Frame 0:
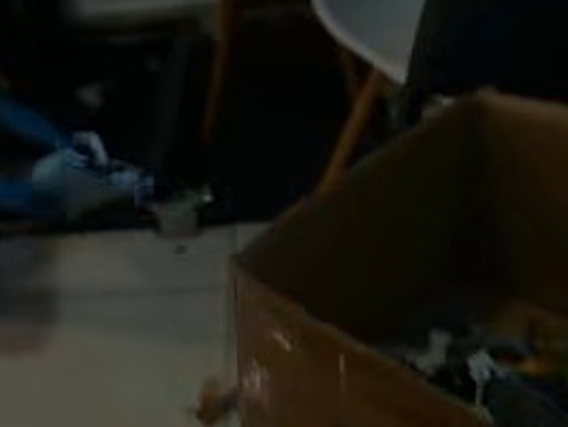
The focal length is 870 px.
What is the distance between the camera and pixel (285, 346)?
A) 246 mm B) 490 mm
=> B)
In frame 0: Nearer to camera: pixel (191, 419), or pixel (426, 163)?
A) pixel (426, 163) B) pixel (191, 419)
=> A)
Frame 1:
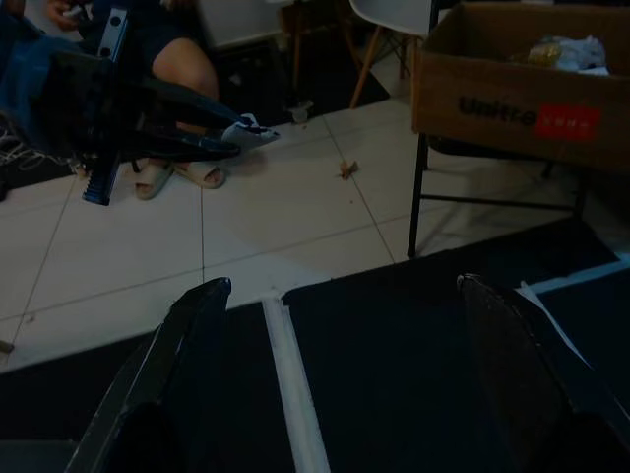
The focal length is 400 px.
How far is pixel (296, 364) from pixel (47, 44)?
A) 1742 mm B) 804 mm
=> B)
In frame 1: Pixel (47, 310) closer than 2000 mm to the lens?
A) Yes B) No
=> A)
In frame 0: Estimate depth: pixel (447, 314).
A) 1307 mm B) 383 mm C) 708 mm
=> C)
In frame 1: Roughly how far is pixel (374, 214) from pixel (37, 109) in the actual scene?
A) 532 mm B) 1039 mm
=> B)
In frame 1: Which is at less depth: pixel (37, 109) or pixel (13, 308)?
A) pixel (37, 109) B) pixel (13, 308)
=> A)
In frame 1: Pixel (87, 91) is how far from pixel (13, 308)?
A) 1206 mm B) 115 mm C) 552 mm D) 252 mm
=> A)
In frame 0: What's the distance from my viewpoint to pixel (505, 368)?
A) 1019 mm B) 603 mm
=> B)
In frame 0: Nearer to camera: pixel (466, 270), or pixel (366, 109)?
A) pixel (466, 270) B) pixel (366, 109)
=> A)
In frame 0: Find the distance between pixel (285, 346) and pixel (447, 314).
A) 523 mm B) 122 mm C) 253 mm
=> C)
